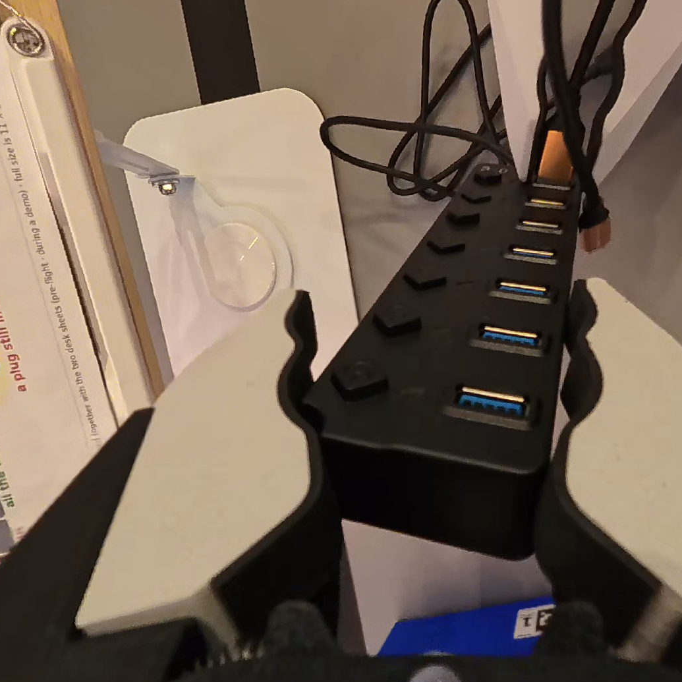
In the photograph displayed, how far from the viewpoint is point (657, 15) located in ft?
0.473

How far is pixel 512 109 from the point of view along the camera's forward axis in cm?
17.7

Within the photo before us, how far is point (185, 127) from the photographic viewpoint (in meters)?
0.405

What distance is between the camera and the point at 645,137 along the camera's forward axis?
0.283 m

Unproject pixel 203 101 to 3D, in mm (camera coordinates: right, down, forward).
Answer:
(-90, -171, 399)

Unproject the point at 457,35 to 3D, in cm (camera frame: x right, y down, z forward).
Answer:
(7.5, -18.9, 31.4)

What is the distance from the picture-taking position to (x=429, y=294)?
127 mm

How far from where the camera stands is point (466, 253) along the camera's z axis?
0.470ft

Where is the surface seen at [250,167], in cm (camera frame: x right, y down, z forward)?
(-5.7, -12.4, 39.2)

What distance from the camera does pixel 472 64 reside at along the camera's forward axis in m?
0.311

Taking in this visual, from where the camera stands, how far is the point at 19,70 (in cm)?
22.3

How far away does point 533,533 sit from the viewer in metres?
0.083
